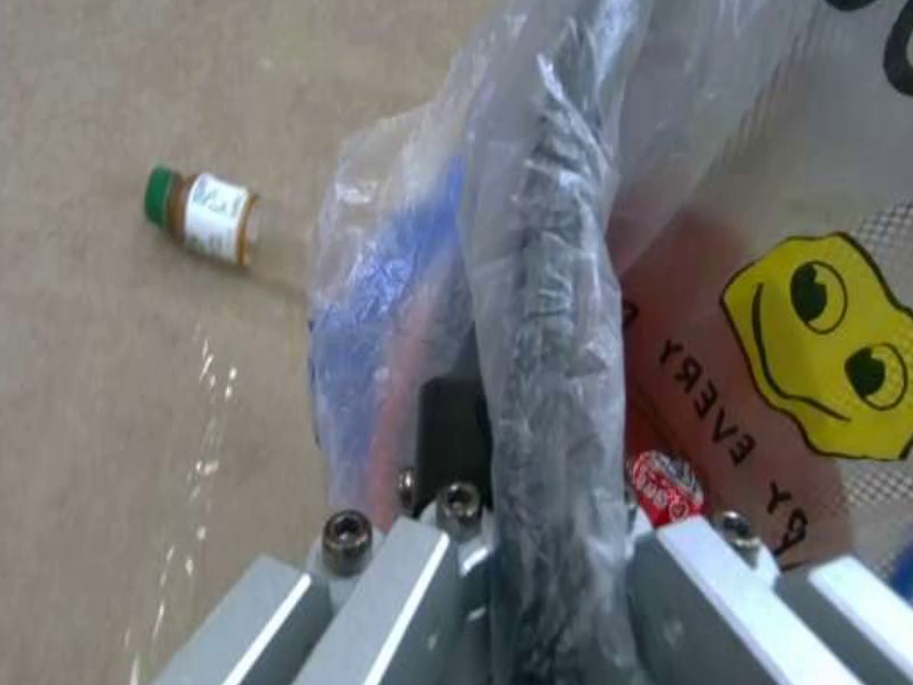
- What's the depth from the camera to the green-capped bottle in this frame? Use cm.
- 47.8 cm
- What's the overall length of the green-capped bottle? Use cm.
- 9.8 cm
